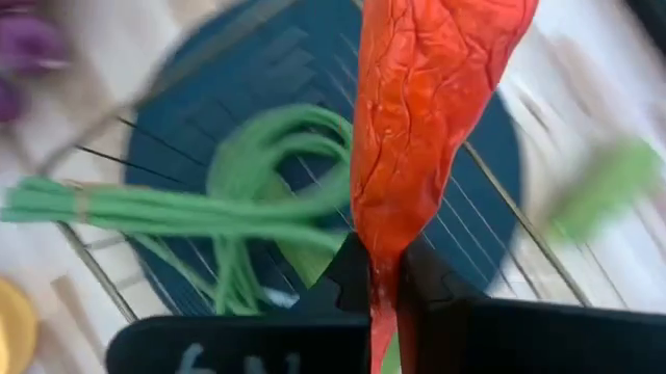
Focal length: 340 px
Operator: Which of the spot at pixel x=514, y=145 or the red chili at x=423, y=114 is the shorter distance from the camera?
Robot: The red chili at x=423, y=114
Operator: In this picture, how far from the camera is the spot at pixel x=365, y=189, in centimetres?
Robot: 8.9 cm
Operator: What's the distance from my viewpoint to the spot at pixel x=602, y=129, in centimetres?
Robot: 33.7 cm
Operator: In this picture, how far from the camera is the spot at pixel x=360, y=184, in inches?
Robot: 3.6 in
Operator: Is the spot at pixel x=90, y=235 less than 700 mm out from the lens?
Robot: Yep
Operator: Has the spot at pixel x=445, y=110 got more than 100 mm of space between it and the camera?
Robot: Nope
